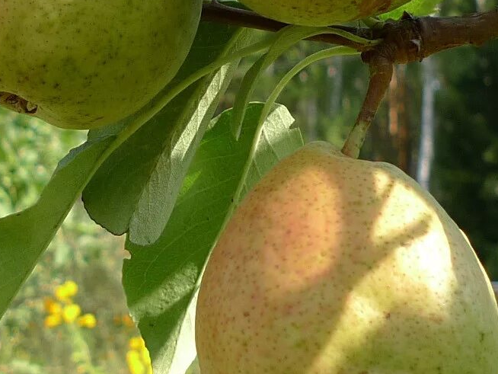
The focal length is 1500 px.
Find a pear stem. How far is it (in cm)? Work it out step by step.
Location: (371, 100)
Endpoints: (352, 158), (387, 45)
Size in pixels = sqrt((387 - 352)^2 + (158 - 45)^2) = 118 px
Physical size ≈ 2.6 cm
Distance = focal length * physical size / size in pixels = 1500 * 2.6 / 118 = 33.1 cm
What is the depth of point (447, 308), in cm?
29.3
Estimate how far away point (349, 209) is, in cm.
30.7
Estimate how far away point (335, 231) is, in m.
0.302
